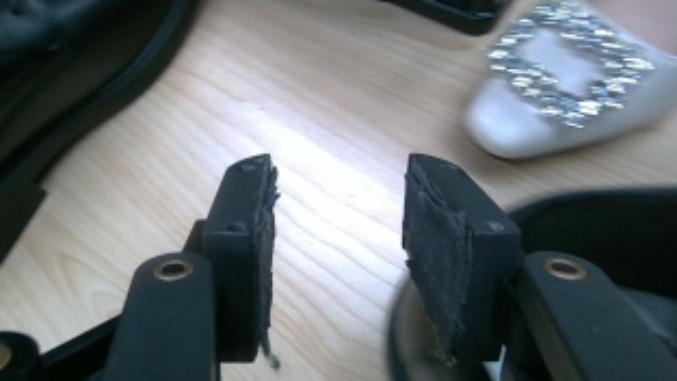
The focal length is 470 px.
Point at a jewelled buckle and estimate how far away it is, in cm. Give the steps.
Position in the image: (619, 57)
Edges: (522, 19), (620, 107)
Size in pixels = √((620 - 522)² + (107 - 19)²) = 132 px
Physical size ≈ 5.5 cm
Distance = focal length · physical size / size in pixels = 470 · 5.5 / 132 = 19.6 cm
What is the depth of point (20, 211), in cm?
25.8
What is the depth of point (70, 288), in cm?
24.1
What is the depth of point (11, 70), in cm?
22.1
